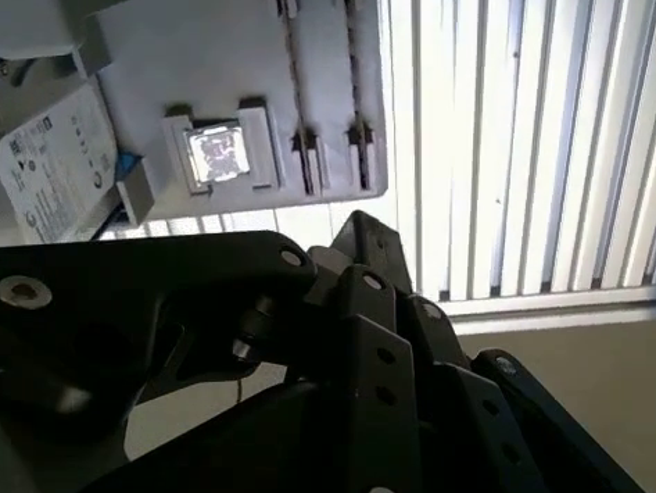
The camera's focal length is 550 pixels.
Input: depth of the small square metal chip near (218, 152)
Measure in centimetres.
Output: roughly 35.2 cm
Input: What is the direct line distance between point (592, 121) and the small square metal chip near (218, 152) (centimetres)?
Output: roughly 24.3 cm
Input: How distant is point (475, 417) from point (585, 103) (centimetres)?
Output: roughly 32.1 cm
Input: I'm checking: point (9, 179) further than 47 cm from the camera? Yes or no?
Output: no
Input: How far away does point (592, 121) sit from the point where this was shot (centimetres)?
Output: roughly 35.3 cm
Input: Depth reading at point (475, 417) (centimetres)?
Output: roughly 8.6 cm
